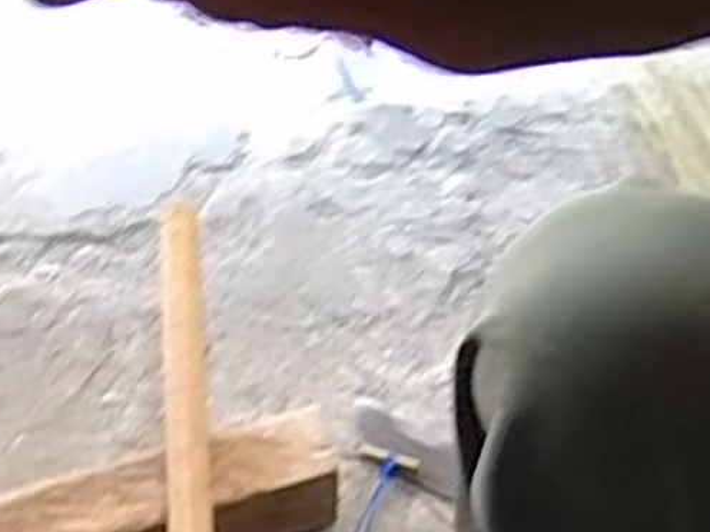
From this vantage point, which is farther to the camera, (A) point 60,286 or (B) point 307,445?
(A) point 60,286

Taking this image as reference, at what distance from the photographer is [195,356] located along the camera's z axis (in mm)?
710

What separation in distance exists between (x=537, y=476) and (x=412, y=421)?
1.729ft

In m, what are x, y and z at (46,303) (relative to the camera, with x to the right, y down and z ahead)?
(-0.261, 0.032, 0.878)

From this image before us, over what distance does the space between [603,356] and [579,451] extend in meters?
0.026

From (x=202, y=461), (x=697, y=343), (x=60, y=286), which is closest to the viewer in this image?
(x=697, y=343)

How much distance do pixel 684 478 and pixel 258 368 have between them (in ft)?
1.921

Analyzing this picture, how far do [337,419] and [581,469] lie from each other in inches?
21.33

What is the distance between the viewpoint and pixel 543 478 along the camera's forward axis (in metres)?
0.287

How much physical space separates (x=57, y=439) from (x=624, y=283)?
62.1 centimetres

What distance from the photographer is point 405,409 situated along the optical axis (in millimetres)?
820

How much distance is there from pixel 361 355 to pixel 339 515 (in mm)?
143

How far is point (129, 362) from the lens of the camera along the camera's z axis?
84.8 cm

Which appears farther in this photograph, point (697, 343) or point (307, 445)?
point (307, 445)

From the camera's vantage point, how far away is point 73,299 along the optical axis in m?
0.880

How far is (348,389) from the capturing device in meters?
0.838

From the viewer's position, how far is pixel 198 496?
0.661 m

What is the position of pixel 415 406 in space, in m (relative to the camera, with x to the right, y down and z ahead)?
(0.046, 0.109, 0.822)

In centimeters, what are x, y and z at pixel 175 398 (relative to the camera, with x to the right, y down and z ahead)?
(-11.9, 8.8, 69.5)

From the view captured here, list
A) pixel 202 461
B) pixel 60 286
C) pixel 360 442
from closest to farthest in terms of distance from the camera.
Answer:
pixel 202 461 → pixel 360 442 → pixel 60 286

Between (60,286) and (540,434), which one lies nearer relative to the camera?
(540,434)

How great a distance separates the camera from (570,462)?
28.6cm

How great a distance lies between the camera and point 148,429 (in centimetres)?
81.4
